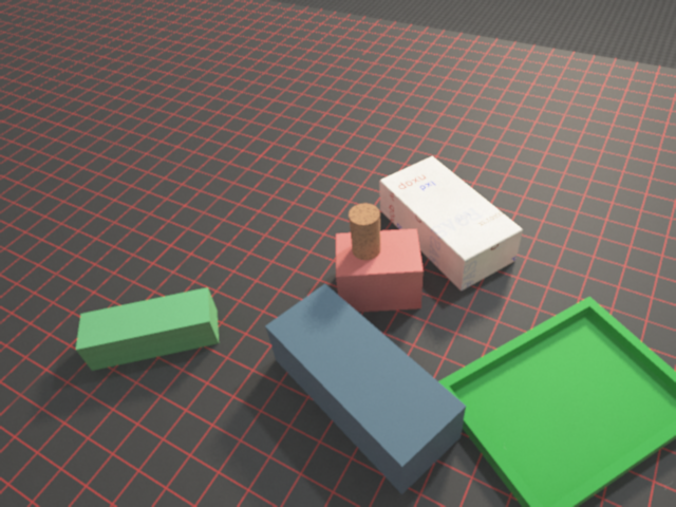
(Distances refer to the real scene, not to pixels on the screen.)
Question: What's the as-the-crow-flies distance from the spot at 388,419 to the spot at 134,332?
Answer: 19.4 cm

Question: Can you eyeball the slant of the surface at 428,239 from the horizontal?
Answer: 90°

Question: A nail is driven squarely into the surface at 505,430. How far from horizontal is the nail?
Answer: 90°

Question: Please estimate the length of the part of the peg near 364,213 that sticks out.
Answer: 3.6 cm

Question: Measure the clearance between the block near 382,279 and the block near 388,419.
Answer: 0.9 cm

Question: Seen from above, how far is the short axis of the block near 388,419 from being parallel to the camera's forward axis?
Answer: 49°

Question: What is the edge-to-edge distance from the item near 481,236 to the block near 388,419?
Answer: 9.0 cm

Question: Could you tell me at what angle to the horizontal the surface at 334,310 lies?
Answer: 0°

